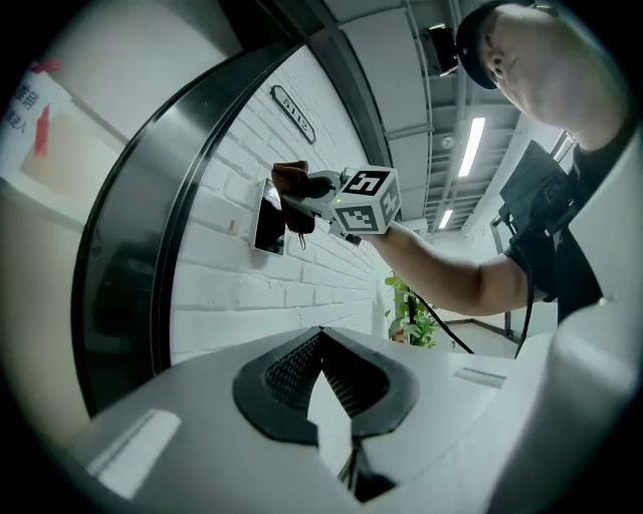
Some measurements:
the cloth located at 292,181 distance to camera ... 24cm.
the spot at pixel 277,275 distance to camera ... 34cm.
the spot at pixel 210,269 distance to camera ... 21cm.
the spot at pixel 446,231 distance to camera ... 460cm.
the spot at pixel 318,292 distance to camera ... 48cm.
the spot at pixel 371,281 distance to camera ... 118cm.
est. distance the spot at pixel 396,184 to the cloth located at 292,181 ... 16cm.
